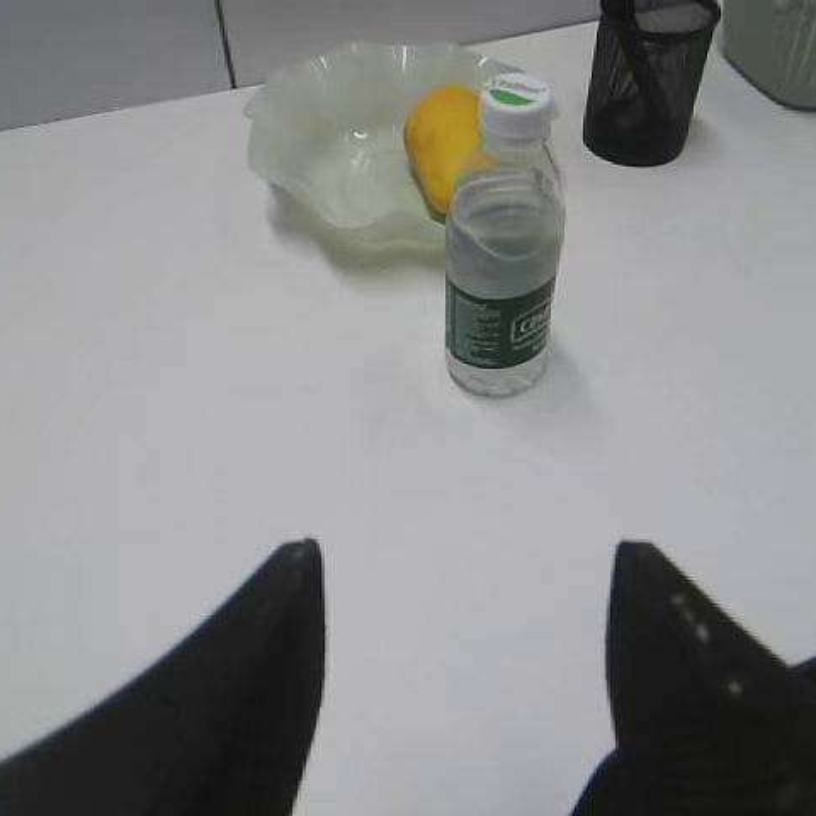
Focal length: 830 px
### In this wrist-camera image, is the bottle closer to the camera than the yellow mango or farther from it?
Closer.

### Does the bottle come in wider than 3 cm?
Yes.

